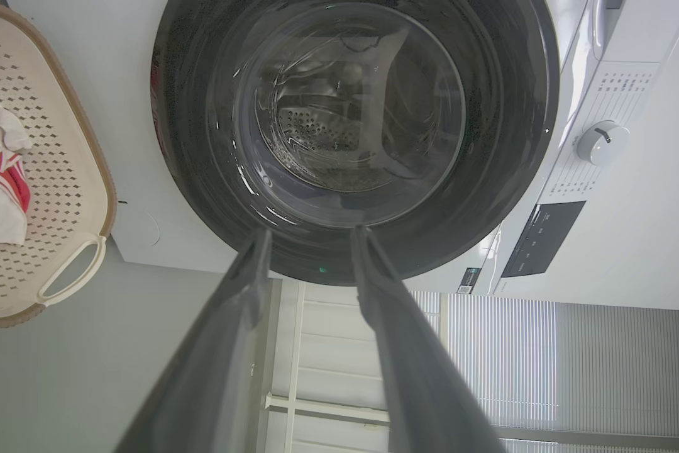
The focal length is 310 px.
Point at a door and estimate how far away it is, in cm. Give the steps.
Pixel: (501, 126)
Opposite edges: (160, 142), (546, 142)
Span in the image = 546 - 160 = 386 px
Real span: about 48.8 cm
Distance = focal length * real span / span in the image = 310 * 48.8 / 386 = 39.2 cm
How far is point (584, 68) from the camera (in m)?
0.350
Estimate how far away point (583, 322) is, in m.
1.762
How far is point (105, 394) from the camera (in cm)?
65.5
